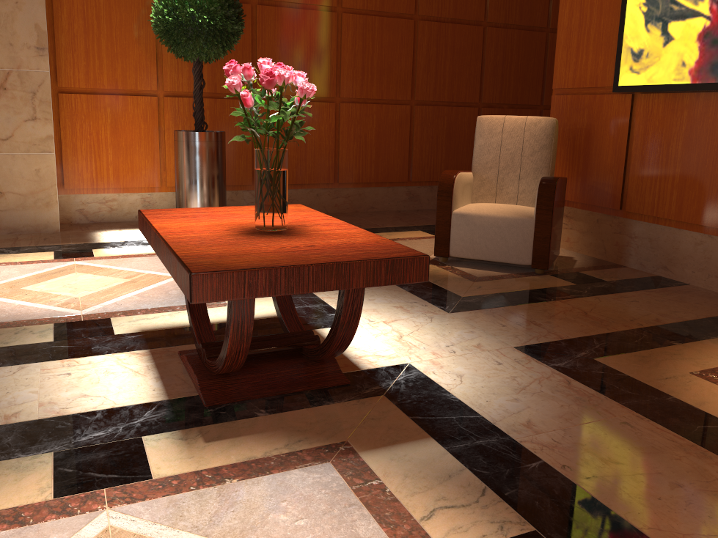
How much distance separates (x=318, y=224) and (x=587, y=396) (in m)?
1.15

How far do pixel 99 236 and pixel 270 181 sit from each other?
3.07 m

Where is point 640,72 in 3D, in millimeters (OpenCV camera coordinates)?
(1739, -1212, 3978)

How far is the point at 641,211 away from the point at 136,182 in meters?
3.90

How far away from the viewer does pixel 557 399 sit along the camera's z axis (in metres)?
2.28

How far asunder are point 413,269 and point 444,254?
2.31 metres

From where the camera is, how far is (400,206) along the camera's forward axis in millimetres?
6577

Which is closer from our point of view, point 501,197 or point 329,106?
point 501,197

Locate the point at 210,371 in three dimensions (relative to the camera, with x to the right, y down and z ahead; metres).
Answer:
(-0.52, 0.36, 2.26)

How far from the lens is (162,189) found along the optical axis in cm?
555

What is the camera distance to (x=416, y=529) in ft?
5.08

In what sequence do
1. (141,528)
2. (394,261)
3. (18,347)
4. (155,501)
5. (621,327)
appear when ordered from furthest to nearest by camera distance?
1. (621,327)
2. (18,347)
3. (394,261)
4. (155,501)
5. (141,528)

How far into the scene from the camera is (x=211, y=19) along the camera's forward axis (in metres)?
4.61

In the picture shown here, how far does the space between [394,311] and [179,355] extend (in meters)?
1.10

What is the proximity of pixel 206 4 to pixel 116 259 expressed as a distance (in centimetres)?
191

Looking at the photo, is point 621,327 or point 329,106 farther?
point 329,106

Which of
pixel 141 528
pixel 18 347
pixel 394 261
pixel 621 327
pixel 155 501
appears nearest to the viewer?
pixel 141 528

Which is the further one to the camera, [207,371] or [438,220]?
[438,220]

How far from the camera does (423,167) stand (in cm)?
654

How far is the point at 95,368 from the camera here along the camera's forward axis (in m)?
2.42

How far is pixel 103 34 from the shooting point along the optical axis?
16.6 feet

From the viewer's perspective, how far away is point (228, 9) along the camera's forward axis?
4.66 metres

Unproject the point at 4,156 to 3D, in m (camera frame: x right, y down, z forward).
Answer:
(-2.59, -0.82, 4.70)
